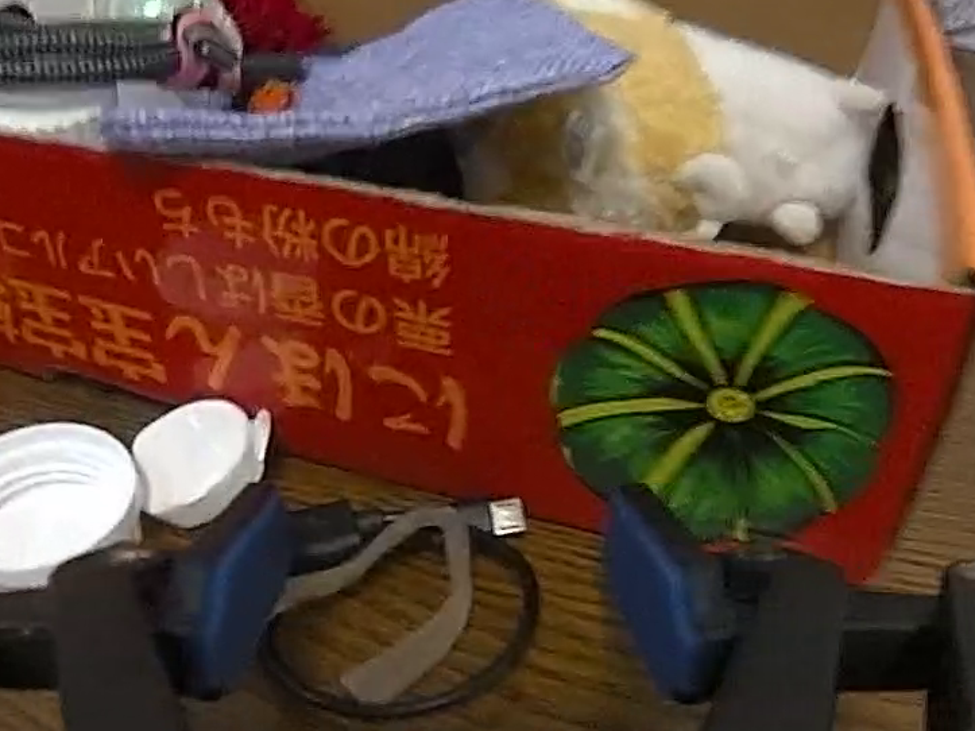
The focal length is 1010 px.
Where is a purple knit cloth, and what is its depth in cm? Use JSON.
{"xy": [496, 47], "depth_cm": 19.6}
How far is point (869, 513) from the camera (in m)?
0.167
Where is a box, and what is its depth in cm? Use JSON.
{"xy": [406, 333], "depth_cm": 18.1}
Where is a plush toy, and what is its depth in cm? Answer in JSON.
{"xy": [714, 132], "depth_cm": 20.7}
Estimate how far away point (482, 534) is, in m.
0.186
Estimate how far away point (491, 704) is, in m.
0.161
